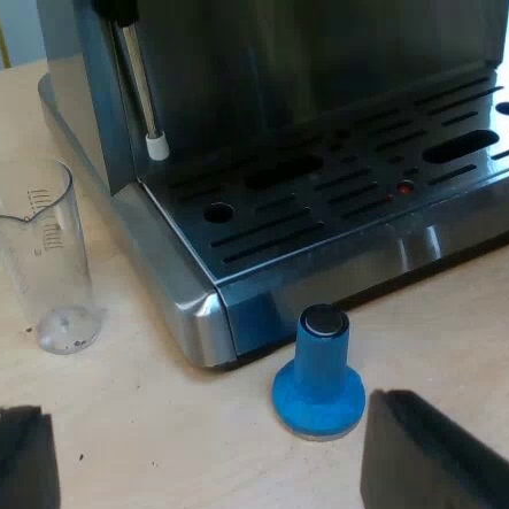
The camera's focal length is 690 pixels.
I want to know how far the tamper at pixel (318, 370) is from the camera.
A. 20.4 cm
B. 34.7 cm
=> B.
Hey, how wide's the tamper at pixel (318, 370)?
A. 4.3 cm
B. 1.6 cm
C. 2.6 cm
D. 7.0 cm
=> A.
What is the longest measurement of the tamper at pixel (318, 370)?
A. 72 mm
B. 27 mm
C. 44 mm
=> A.
